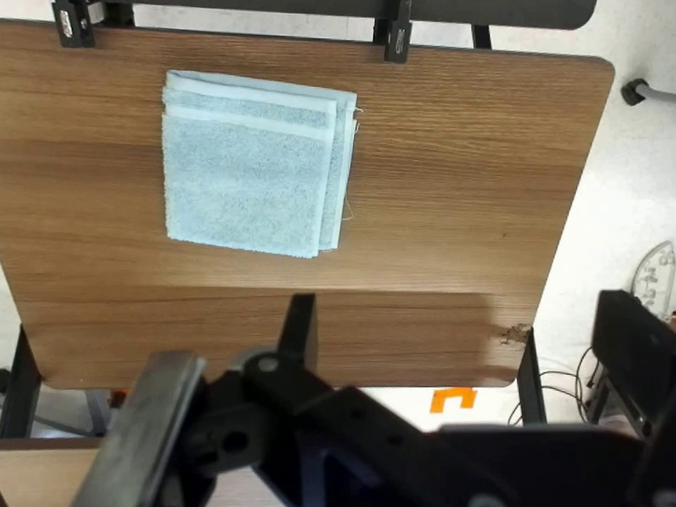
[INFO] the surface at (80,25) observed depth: 0.422 m
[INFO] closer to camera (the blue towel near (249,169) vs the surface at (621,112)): the blue towel near (249,169)
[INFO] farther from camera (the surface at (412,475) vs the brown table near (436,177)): the brown table near (436,177)
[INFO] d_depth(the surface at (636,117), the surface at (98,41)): 0.750 m
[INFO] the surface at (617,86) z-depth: 1.176 m
